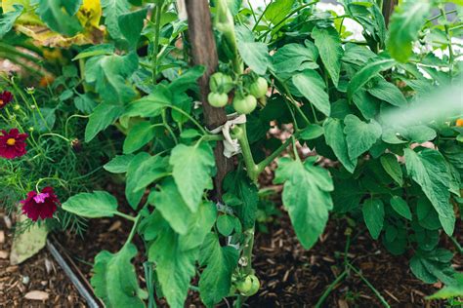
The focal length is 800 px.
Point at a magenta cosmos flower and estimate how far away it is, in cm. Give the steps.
Location: (40, 204)
Opposite edges: (22, 212), (57, 197)
Apparent size = √((57 - 22)² + (212 - 197)²) = 38 px
True size ≈ 6.8 cm
Depth = focal length × true size / apparent size = 800 × 6.8 / 38 = 143.2 cm
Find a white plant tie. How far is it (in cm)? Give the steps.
Location: (228, 138)
Opposite edges: (227, 157), (232, 113)
Apparent size = √((232 - 227)² + (157 - 113)²) = 44 px
True size ≈ 6.9 cm
Depth = focal length × true size / apparent size = 800 × 6.9 / 44 = 125.5 cm
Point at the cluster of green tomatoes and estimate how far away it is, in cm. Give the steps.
Location: (240, 93)
Opposite edges: (211, 91), (265, 94)
Apparent size = √((265 - 211)² + (94 - 91)²) = 54 px
True size ≈ 7.8 cm
Depth = focal length × true size / apparent size = 800 × 7.8 / 54 = 115.6 cm
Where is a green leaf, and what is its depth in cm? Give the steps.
Location: (305, 197)
Opposite edges: (297, 160), (315, 243)
Apparent size = √((315 - 297)² + (243 - 160)²) = 85 px
True size ≈ 11.9 cm
Depth = focal length × true size / apparent size = 800 × 11.9 / 85 = 112.0 cm
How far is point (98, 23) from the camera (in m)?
1.691
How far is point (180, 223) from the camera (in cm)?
110.3
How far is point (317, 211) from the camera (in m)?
1.107
